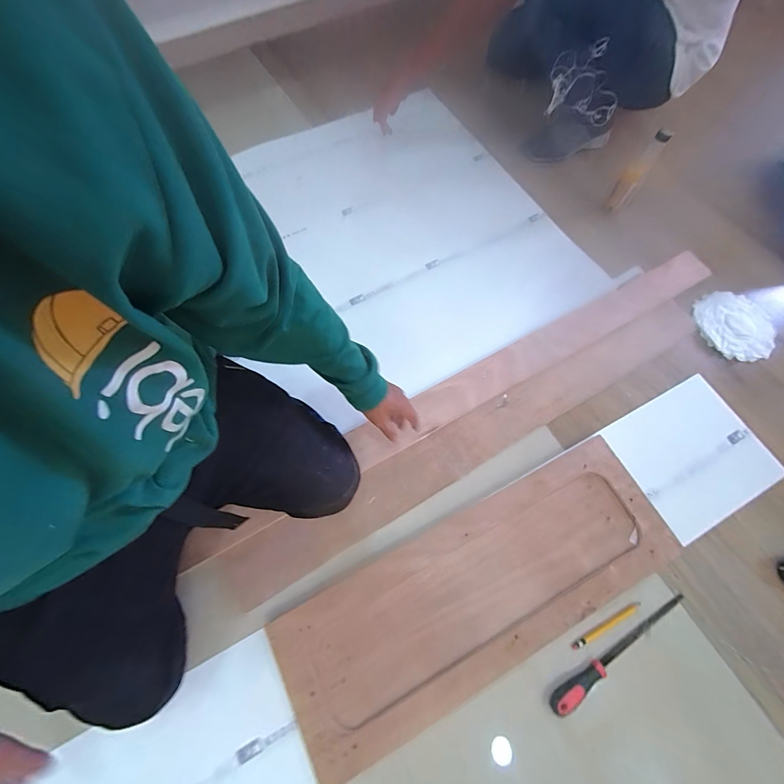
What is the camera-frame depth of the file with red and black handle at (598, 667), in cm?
58.9
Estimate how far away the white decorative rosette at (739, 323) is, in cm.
82.1
